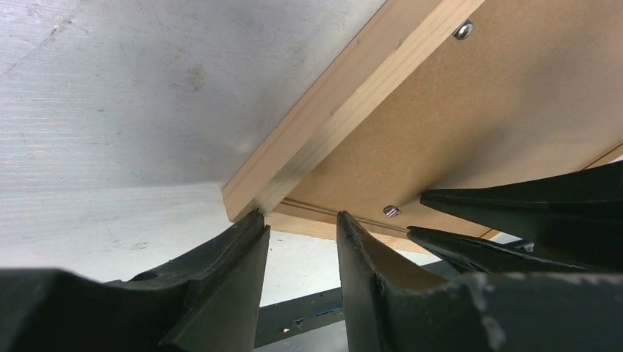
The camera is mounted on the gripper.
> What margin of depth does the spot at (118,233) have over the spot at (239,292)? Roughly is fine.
0.06 metres
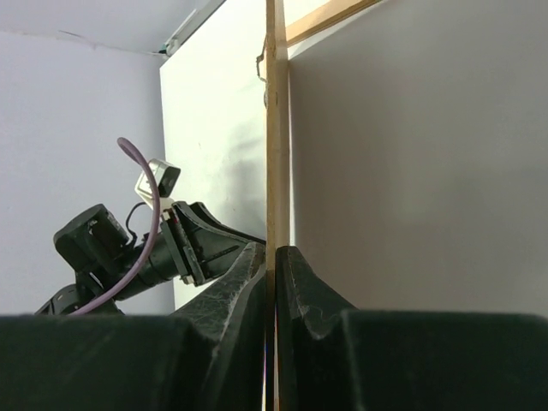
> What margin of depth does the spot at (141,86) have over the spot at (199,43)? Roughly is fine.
0.19 metres
